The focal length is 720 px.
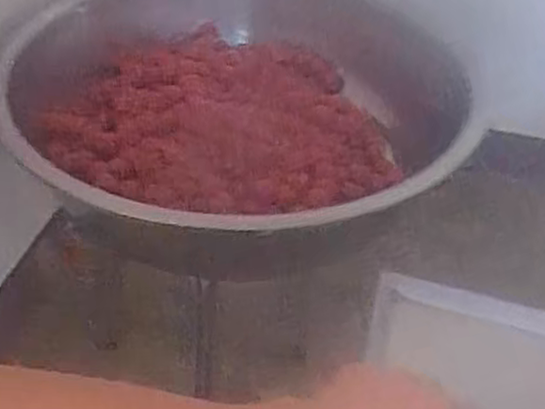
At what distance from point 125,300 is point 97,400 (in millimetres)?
1035

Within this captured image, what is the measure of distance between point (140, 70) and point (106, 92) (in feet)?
0.223

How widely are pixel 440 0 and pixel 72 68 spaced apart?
2.492 feet

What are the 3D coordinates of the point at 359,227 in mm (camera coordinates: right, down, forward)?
(228, 61, 1933)

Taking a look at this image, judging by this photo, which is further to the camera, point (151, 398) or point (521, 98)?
point (521, 98)

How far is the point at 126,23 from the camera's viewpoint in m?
1.296

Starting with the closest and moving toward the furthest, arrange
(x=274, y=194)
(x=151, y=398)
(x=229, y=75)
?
1. (x=151, y=398)
2. (x=274, y=194)
3. (x=229, y=75)

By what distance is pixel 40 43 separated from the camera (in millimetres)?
1248

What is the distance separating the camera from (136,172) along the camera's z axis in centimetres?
105.9

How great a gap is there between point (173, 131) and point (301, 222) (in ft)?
1.125

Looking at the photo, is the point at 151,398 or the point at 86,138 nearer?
the point at 151,398

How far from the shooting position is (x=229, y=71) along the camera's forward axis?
1.196 meters

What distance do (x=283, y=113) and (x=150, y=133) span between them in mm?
211

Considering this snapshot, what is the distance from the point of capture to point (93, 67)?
1.223 metres

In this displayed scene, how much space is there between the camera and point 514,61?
1704 millimetres

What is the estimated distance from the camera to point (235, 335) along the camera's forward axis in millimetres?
1451

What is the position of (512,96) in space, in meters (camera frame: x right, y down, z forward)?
(0.578, -0.261, 1.770)

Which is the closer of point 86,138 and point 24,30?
point 86,138

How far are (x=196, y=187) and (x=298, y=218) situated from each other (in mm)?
234

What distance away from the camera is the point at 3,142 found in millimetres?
911

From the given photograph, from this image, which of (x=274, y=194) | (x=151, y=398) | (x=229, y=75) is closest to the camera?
(x=151, y=398)

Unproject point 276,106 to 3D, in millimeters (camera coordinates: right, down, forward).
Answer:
(5, -154, 1142)

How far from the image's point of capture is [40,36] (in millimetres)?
1256
